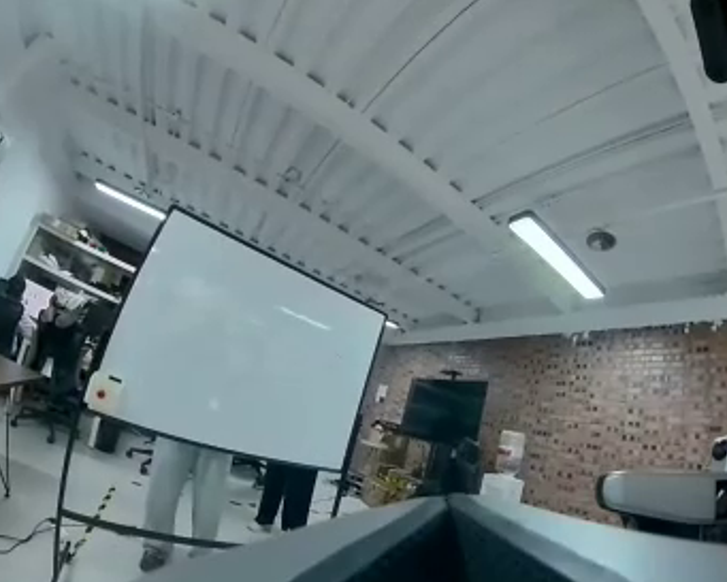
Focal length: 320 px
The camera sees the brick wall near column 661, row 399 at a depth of 2.3 m.
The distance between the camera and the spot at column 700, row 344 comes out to 2.2 m.
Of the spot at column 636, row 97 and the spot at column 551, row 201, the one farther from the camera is the spot at column 551, row 201.
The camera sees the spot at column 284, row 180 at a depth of 4.0 m.
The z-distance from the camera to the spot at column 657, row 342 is 2.6 m.
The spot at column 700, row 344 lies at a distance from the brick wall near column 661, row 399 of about 0.8 m.
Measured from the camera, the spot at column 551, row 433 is 3.0 m away.
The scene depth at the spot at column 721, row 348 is 2.0 m.
